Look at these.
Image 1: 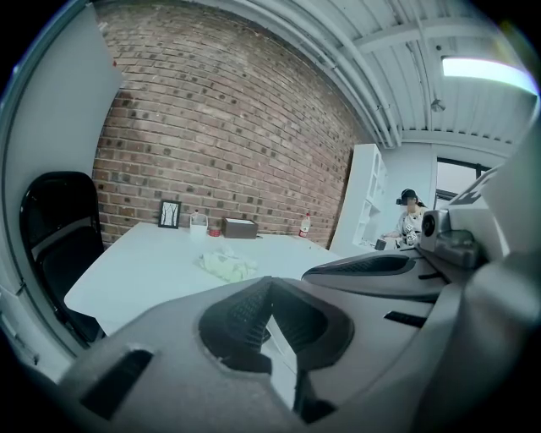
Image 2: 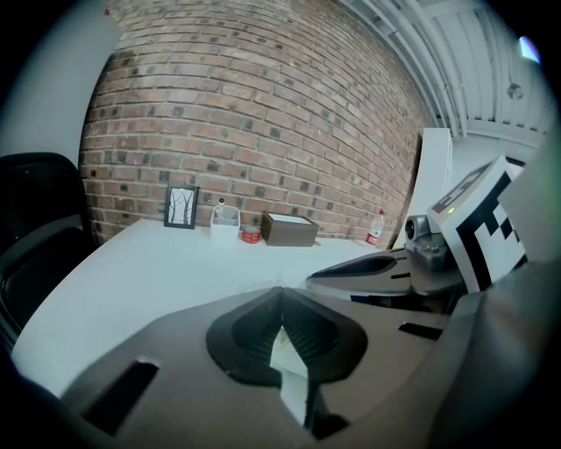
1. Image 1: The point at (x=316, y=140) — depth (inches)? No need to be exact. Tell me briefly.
Seen from the camera, the point at (x=316, y=140) lies at a depth of 41in.
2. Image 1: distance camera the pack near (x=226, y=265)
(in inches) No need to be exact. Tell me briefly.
The pack near (x=226, y=265) sits 14in from the camera.
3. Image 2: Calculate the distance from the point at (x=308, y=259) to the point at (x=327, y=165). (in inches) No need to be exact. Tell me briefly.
As the crow flies, the point at (x=308, y=259) to the point at (x=327, y=165) is 17in.
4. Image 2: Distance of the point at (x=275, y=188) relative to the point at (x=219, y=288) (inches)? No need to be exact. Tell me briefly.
As the crow flies, the point at (x=219, y=288) to the point at (x=275, y=188) is 16in.
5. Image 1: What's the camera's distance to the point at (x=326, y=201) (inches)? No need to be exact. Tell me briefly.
The camera is separated from the point at (x=326, y=201) by 51in.
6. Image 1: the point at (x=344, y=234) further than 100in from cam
Nope.
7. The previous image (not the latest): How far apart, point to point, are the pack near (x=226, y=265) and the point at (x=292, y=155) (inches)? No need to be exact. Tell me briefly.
The straight-line distance between the pack near (x=226, y=265) and the point at (x=292, y=155) is 36in.
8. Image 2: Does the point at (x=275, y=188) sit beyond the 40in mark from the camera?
Nope.
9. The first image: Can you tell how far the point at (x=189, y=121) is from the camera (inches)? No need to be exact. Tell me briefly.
The point at (x=189, y=121) is at a depth of 21in.
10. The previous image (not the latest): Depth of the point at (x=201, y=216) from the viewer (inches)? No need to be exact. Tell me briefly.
Seen from the camera, the point at (x=201, y=216) lies at a depth of 28in.
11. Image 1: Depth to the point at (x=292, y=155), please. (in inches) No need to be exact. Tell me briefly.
The camera sees the point at (x=292, y=155) at a depth of 37in.
